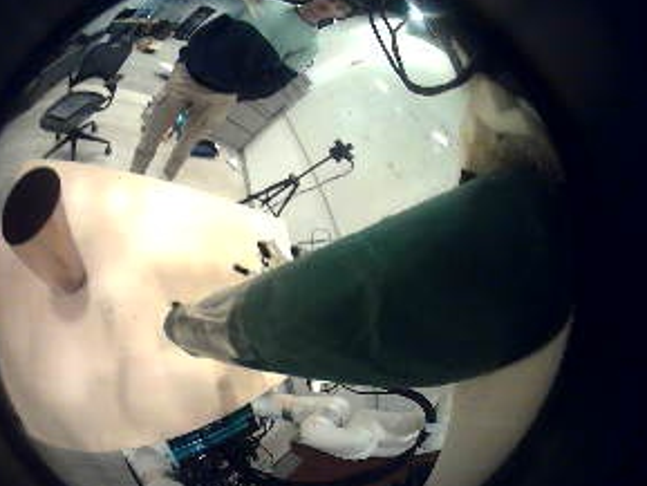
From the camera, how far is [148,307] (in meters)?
0.208

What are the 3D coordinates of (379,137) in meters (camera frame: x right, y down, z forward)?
(0.467, -0.790, 1.200)

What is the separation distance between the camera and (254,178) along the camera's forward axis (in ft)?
6.199

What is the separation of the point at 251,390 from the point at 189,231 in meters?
0.518

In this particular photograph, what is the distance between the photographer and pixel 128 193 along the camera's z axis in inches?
9.09

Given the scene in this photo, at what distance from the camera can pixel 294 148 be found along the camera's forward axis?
5.403 ft

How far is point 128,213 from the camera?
0.223m

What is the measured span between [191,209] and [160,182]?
0.133 metres

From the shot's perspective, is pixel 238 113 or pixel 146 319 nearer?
pixel 146 319

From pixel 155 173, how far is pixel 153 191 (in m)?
1.241

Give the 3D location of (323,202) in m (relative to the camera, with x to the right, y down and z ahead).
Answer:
(0.007, -0.299, 1.270)

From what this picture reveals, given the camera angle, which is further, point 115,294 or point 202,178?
point 202,178

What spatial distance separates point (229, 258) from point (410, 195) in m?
1.083

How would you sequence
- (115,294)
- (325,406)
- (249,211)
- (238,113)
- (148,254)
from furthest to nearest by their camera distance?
(238,113), (249,211), (325,406), (148,254), (115,294)

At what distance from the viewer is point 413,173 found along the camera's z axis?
105.9 centimetres

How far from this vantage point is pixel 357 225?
1.166 metres

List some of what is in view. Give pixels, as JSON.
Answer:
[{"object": "wrap", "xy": [401, 278]}]

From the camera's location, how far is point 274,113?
185.8 centimetres
